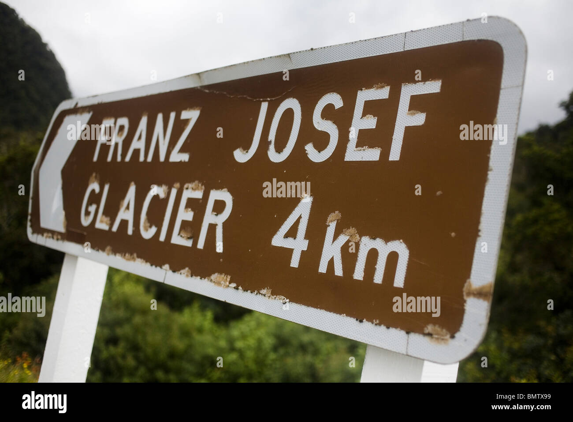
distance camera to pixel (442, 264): 32.2 inches
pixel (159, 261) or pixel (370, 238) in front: Pixel (370, 238)
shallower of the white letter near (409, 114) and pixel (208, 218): The white letter near (409, 114)
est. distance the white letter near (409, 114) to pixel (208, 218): 22.0 inches
